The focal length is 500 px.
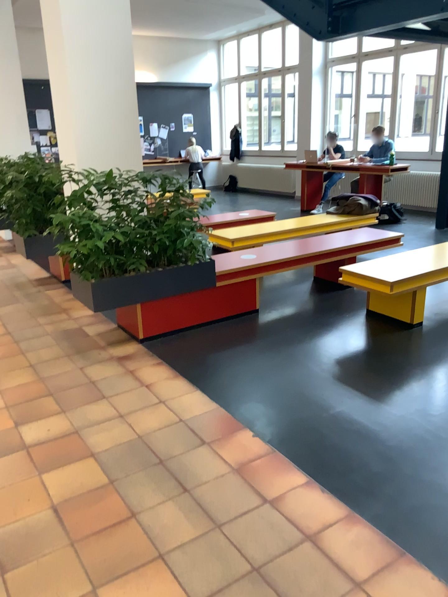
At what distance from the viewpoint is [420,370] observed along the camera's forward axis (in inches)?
124

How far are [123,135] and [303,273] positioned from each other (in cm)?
200

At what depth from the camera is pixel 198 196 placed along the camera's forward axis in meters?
3.77

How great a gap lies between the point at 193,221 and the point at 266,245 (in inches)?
41.8

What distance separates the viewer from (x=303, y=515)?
1986 mm

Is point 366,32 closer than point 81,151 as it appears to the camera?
Yes

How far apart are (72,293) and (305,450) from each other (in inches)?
121

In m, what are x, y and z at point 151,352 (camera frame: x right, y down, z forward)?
(-0.51, 0.43, 3.51)

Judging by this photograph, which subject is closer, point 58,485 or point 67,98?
point 58,485

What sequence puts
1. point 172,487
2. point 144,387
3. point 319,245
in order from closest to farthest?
point 172,487
point 144,387
point 319,245

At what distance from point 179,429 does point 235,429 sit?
29 cm

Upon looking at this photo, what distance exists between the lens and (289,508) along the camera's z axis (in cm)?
202

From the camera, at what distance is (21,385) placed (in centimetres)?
311

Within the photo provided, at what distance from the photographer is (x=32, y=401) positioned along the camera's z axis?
2.91 metres

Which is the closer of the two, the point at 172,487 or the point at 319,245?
the point at 172,487

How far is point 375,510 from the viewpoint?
2.01 metres

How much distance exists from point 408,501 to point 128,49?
3.85 m

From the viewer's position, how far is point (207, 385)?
304cm

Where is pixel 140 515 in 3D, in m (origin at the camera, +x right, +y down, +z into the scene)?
(-0.33, 0.90, 2.00)

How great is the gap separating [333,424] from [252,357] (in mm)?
921

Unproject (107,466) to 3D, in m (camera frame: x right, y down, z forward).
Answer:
(-0.54, 0.81, 2.30)

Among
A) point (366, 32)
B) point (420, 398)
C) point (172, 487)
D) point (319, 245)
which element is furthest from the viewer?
point (319, 245)

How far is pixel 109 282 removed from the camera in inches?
138
